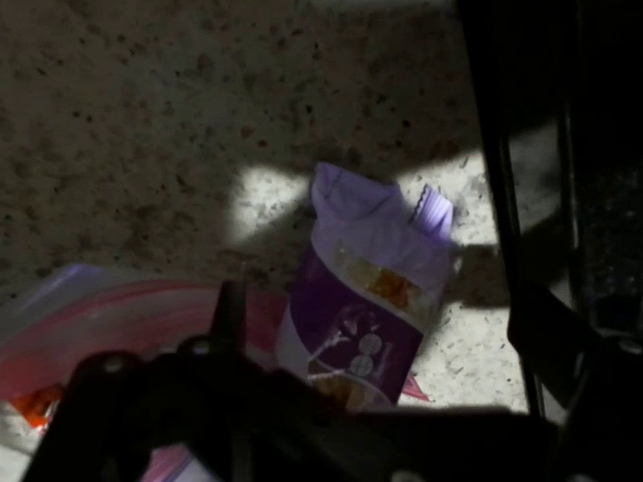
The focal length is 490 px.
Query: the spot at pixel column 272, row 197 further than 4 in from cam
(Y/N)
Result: Y
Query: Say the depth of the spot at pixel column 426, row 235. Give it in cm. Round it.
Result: ~17 cm
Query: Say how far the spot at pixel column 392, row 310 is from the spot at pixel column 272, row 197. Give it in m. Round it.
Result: ~0.06 m
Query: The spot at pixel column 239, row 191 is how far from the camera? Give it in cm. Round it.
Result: ~17 cm
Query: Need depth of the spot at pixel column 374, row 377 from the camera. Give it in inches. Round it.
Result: ~6 in
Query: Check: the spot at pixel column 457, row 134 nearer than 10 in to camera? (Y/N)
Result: Y
